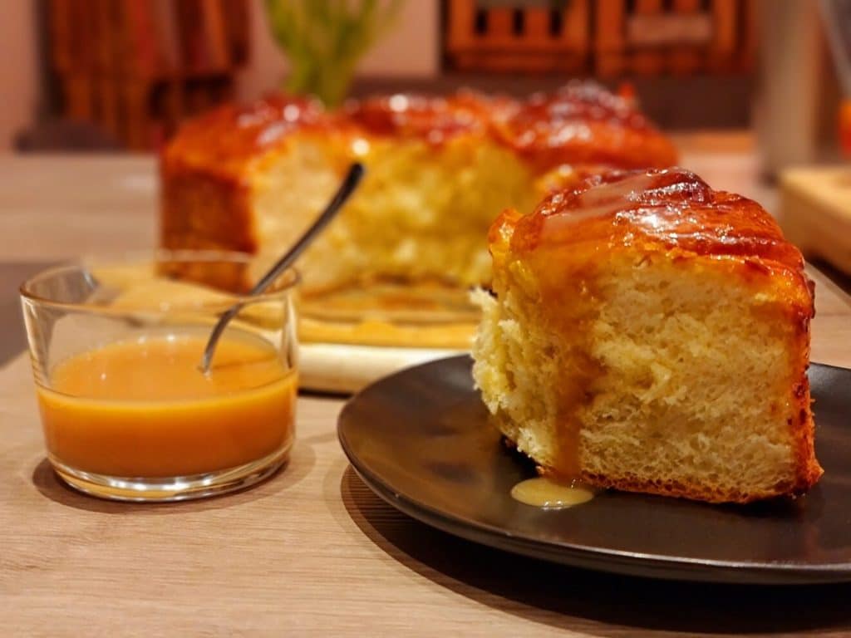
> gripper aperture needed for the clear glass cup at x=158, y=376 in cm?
Around 7.7cm.
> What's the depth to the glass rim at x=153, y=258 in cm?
Around 56.2cm.
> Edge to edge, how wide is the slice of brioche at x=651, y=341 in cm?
Around 8.6cm.
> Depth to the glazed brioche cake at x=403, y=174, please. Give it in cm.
Around 75.5cm.
